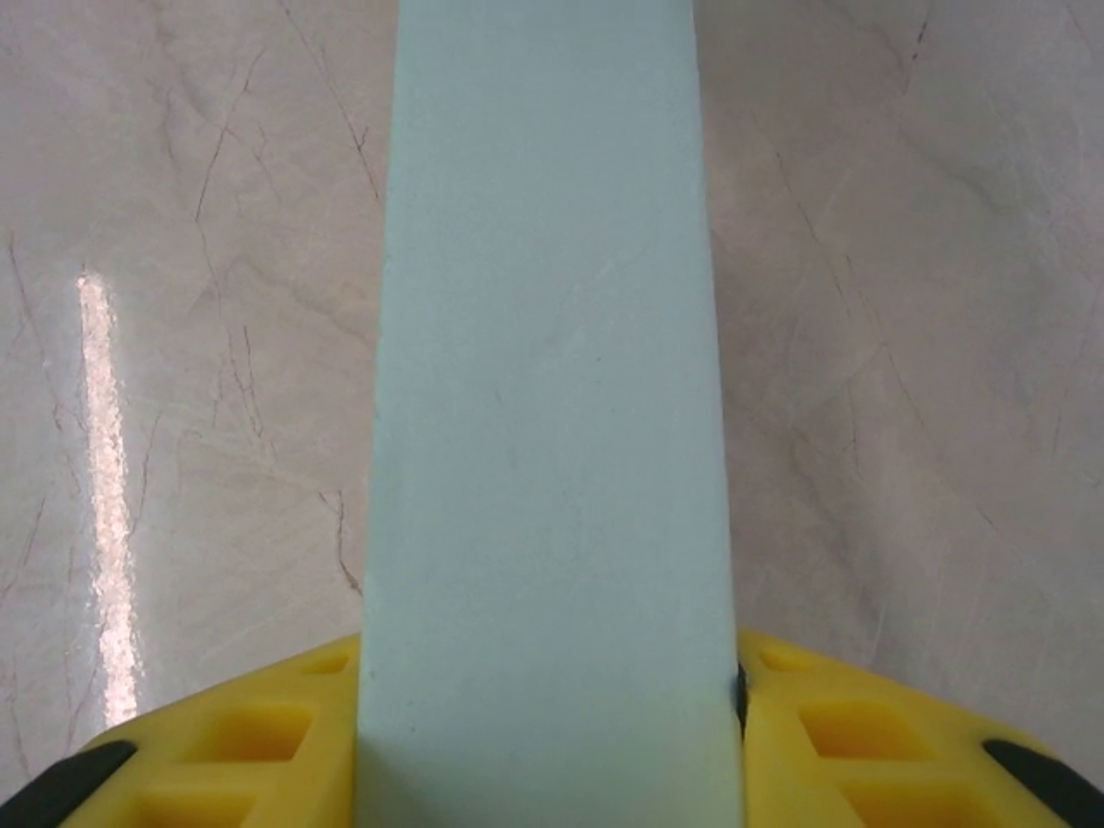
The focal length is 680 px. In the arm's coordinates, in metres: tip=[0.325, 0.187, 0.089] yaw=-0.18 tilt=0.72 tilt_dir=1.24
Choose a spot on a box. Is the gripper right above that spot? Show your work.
Box: pixel (544, 397)
Where the gripper would land: (554, 671)
Gap right in the picture ≈ -0.004 m
Gap up in the picture ≈ 0.032 m
Picture right, in the arm's axes = (cos(yaw), sin(yaw)) = (cos(-0.18), sin(-0.18)) = (0.984, -0.179)
Picture up, in the arm's axes = (-sin(yaw), cos(yaw)) = (0.179, 0.984)
Move = gap right × picture right + gap up × picture up = -0.004 × (0.984, -0.179) + 0.032 × (0.179, 0.984) = (0.002, 0.032) m
Goal = tip + move = (0.325, 0.187) + (0.002, 0.032) = (0.327, 0.219) m
Distance to move = √(0.002² + 0.032²) = 0.032 m
Lined up (within 0.02 m)? 0.032 ≥ 0.02, so no
